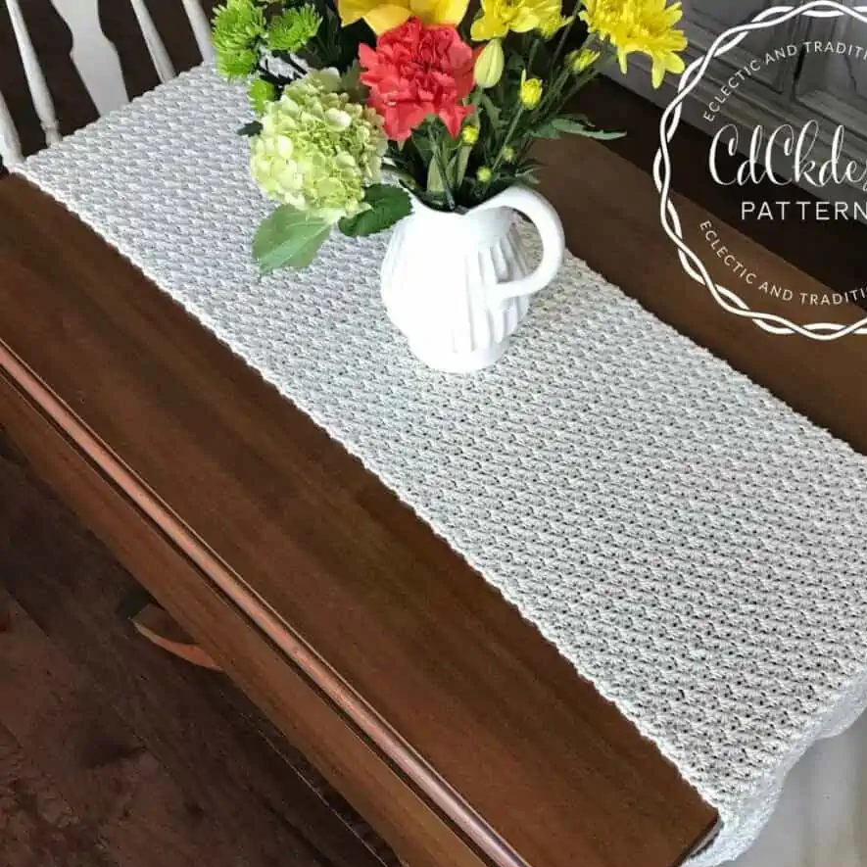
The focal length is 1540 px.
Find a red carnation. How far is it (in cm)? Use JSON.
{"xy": [418, 76], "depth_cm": 115.9}
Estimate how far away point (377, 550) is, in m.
1.423
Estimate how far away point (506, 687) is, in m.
1.349
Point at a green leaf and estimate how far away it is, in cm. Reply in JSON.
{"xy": [572, 129], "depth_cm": 128.1}
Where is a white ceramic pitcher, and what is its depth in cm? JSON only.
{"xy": [467, 278], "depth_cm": 143.0}
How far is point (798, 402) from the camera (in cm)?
155.6
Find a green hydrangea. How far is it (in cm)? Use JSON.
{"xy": [319, 148], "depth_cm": 119.9}
